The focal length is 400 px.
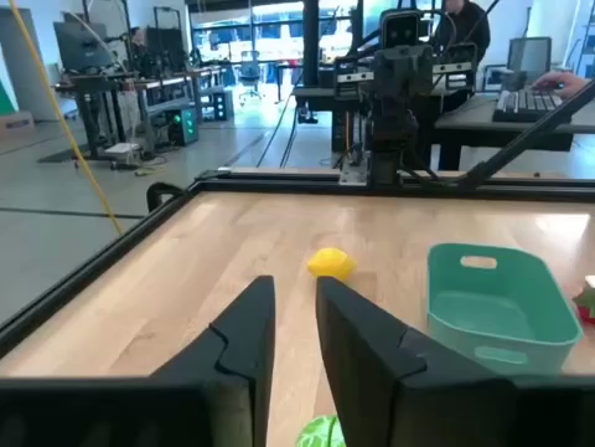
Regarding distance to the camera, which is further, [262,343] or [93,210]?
[93,210]

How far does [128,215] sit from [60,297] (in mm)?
2526

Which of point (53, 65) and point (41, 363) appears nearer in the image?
point (41, 363)

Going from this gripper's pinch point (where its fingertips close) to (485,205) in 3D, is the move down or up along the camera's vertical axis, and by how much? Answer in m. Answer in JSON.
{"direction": "up", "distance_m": 0.050}

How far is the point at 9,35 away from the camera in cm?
500.6

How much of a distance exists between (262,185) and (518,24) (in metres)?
5.450

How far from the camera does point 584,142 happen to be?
0.974m

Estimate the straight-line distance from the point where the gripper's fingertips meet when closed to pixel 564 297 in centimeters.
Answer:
32.9

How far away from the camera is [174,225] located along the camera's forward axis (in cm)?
64.6

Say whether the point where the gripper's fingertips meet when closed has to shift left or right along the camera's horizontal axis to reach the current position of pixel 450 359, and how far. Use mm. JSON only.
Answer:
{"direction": "right", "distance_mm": 24}

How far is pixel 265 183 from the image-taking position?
78.9cm

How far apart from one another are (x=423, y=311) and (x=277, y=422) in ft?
0.667

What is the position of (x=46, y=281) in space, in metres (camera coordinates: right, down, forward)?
(-1.299, 0.298, 1.955)

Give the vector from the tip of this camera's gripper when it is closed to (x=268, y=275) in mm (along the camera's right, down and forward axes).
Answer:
(-37, 44, 391)

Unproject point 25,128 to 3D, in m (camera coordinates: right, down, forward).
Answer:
(-3.788, -1.324, 5.242)

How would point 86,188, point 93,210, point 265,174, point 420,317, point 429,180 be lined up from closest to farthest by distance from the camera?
point 420,317 < point 429,180 < point 265,174 < point 93,210 < point 86,188

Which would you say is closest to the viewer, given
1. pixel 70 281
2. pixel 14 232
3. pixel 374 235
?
pixel 70 281

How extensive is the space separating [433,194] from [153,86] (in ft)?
12.504

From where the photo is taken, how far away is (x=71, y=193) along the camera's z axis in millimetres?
3227

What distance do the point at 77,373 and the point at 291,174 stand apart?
1.872ft

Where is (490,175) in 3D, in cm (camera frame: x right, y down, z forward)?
(32.7, -8.1, 71.6)

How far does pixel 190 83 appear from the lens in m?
4.703

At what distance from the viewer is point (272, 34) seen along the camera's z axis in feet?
15.280

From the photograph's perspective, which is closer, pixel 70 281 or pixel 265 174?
pixel 70 281

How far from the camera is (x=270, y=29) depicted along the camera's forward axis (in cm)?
464.2

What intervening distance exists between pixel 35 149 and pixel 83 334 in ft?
17.766

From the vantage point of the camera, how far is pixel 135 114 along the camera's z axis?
4143 millimetres
